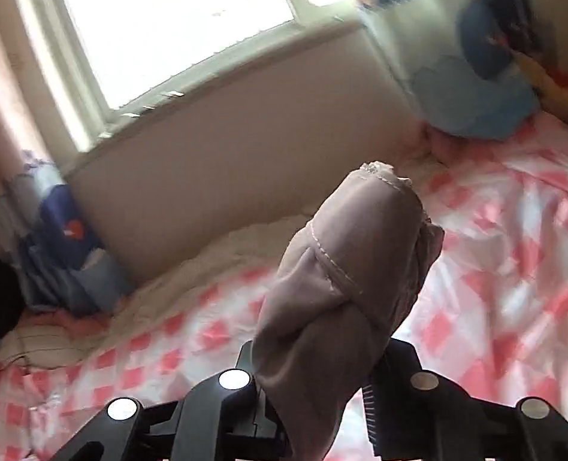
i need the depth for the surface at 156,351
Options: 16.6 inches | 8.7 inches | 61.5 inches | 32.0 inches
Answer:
32.0 inches
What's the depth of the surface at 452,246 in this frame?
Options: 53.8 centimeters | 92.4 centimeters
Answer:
53.8 centimeters
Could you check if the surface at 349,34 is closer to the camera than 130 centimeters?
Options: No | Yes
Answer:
Yes
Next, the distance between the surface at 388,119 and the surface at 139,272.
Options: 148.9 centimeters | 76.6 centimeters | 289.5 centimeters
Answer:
76.6 centimeters
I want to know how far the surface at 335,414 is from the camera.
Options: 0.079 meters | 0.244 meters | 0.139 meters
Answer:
0.079 meters
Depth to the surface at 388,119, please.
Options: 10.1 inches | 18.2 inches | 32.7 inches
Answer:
32.7 inches
